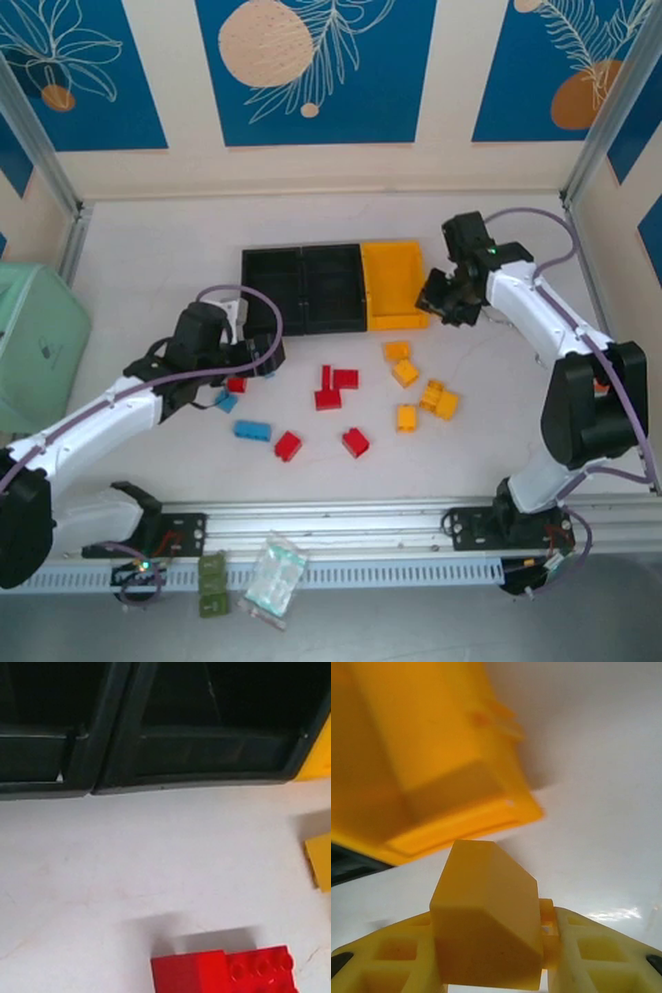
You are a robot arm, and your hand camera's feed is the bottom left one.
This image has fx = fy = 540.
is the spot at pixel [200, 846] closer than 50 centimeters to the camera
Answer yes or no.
Yes.
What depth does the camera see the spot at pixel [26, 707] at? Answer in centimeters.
22.3 centimeters.
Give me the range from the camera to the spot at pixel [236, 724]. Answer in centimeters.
30.2 centimeters.
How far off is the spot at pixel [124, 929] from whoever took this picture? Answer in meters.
0.234 meters.
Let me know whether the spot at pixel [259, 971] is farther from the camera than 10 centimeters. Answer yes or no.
Yes.
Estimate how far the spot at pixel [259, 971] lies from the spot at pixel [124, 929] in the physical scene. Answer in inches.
2.5 inches.
